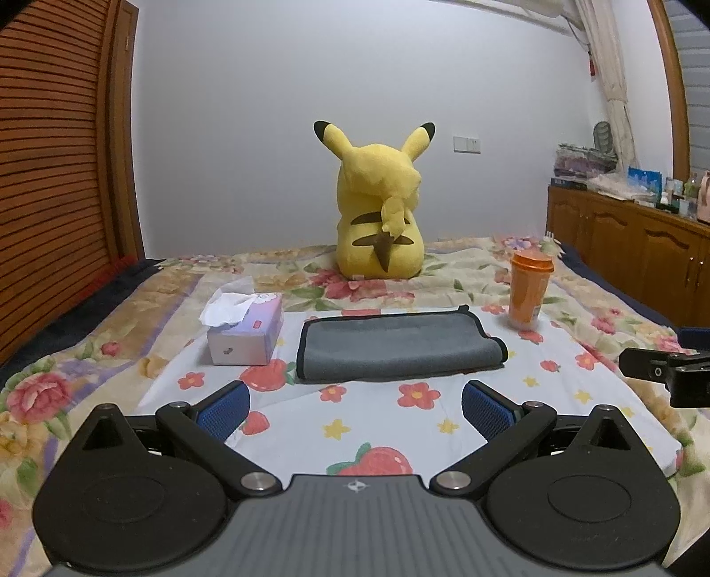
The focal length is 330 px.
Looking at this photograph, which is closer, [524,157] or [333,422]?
[333,422]

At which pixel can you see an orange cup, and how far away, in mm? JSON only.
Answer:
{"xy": [527, 290], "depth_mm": 533}

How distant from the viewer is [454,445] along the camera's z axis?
32.6cm

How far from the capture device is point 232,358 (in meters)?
0.467

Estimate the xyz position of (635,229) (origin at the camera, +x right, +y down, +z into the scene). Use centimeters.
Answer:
(129.1, -36.7, 110.6)

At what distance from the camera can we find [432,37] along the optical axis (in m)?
1.406

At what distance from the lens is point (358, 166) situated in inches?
29.71

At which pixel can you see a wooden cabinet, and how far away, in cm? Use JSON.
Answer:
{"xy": [630, 248], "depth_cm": 116.5}

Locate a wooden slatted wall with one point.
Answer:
(53, 177)

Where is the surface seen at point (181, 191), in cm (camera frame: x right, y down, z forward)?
(-105.1, -68.7, 166.1)

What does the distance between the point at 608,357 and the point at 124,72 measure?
2495mm

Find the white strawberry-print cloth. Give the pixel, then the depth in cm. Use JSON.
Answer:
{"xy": [391, 426], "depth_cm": 35.9}

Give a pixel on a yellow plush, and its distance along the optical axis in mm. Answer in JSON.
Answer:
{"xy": [379, 213], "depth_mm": 817}

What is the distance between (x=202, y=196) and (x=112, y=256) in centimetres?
105.1

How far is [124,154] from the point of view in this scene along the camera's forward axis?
4.609ft

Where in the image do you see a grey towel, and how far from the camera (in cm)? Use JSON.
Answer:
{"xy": [396, 348], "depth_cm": 49.1}

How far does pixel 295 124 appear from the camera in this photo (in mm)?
1585

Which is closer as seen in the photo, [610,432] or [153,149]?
[610,432]

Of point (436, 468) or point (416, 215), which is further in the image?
point (416, 215)

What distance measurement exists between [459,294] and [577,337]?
299 millimetres

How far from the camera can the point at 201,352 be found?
501 millimetres

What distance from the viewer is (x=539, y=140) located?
5.489 feet

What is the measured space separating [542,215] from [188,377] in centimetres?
218.1
